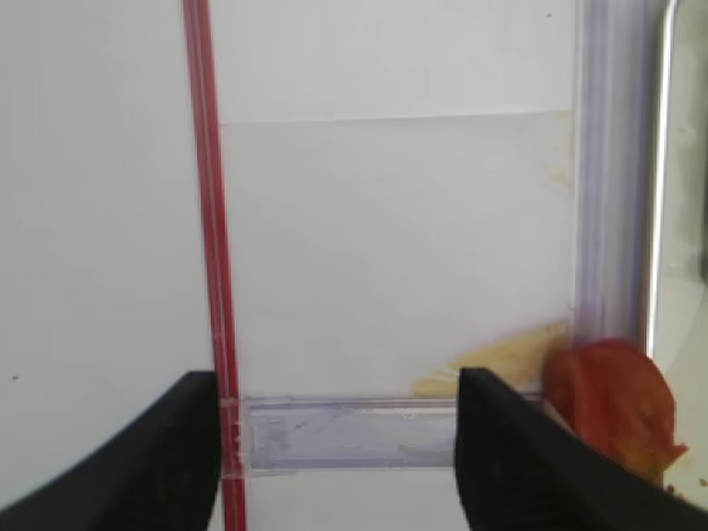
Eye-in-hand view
Prompt: Under 10 cm from my fingertips to the tomato slices at (611, 402)?
A. No B. Yes
Response: A

